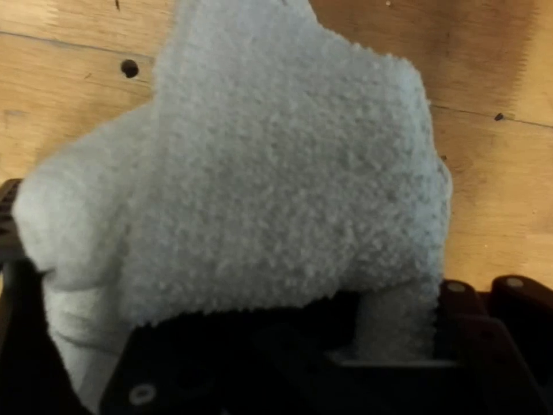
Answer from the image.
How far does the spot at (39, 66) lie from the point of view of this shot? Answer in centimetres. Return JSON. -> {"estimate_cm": 23}
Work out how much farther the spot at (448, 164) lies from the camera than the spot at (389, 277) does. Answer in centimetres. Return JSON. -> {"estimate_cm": 17}
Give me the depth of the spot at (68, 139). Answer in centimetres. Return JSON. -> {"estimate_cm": 24}
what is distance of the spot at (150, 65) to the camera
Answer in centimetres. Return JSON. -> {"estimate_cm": 24}
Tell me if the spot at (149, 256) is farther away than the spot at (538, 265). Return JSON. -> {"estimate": false}
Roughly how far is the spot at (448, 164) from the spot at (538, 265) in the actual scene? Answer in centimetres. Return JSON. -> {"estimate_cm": 11}
